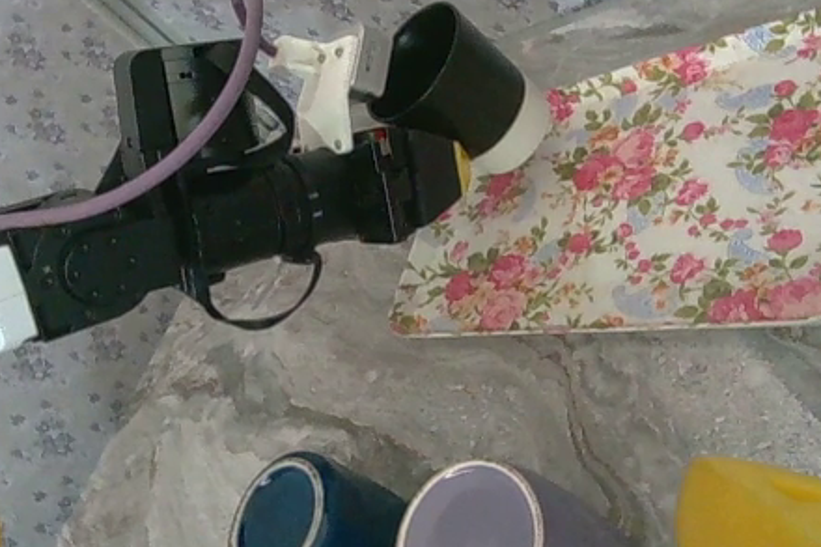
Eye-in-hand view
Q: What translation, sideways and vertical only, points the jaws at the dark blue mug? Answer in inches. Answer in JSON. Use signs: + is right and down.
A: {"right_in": -0.3, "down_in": 9.0}
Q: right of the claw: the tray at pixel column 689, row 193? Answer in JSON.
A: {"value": true}
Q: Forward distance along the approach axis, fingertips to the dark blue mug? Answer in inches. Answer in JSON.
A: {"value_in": 7.5}
